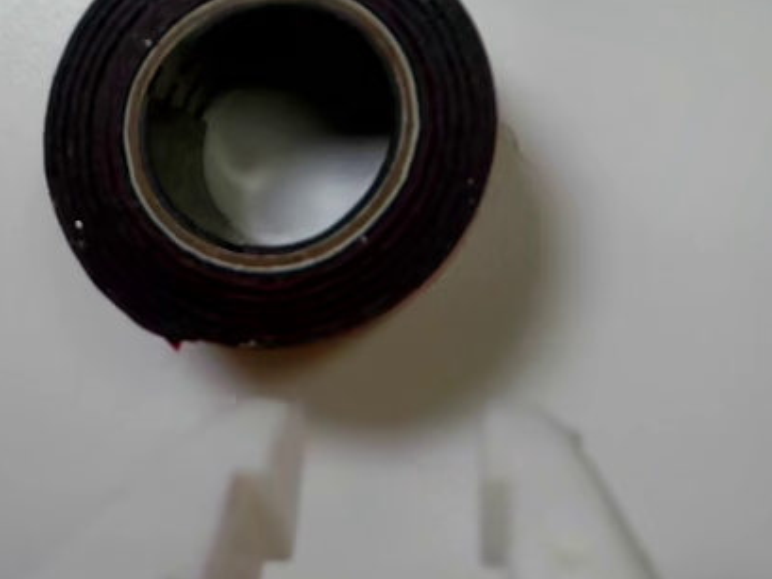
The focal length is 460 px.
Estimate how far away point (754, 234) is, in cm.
17.0
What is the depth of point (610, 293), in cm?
17.1
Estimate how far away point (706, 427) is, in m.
0.17
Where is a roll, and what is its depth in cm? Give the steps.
Pixel: (114, 246)
Edge pixels: (46, 127), (497, 127)
Size in the image = 497 - 46 = 451 px
Real size ≈ 13.8 cm
Depth = focal length * real size / size in the image = 460 * 13.8 / 451 = 14.1 cm
